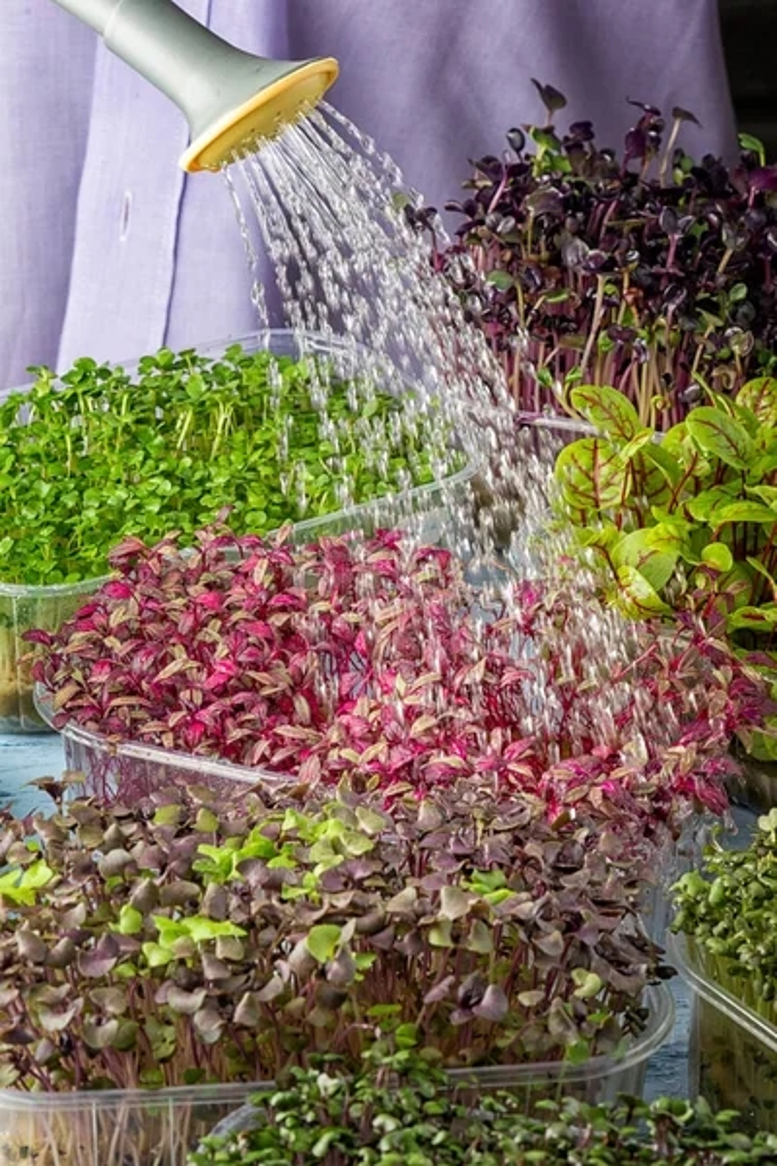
approx. length of the yellow spout rim at pixel (261,115): 4.4 cm
the purple leafy plant at pixel (397,675) tip-to-tip length: 19.1 cm
the yellow spout rim at pixel (261,115) camera depth: 59.0 cm
